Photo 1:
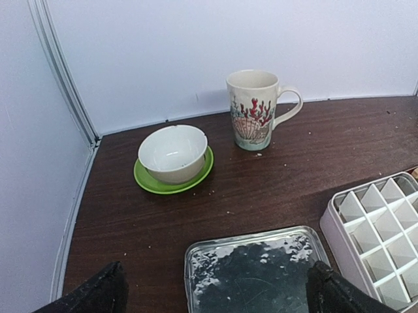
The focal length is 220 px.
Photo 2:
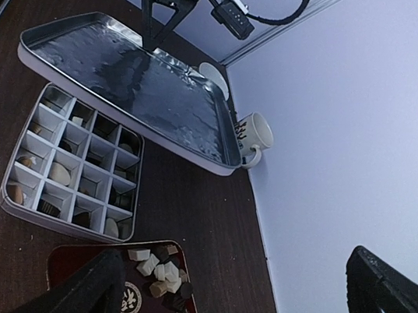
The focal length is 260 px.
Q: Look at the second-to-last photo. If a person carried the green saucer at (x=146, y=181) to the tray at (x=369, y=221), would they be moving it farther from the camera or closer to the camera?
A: closer
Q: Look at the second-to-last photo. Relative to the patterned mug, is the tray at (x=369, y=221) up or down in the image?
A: down
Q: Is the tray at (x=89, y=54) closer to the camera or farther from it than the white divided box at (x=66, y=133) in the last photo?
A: closer
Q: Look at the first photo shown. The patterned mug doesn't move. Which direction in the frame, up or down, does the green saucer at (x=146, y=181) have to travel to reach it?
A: up
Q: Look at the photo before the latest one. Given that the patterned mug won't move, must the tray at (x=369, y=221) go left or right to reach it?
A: left
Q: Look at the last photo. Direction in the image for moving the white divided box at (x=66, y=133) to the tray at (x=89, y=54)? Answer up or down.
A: up
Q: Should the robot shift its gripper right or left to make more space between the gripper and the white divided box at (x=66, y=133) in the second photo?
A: right
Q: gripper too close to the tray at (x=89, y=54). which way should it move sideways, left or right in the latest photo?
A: right
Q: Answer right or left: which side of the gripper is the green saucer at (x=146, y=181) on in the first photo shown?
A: left
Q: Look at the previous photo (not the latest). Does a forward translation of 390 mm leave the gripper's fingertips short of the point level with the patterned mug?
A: no
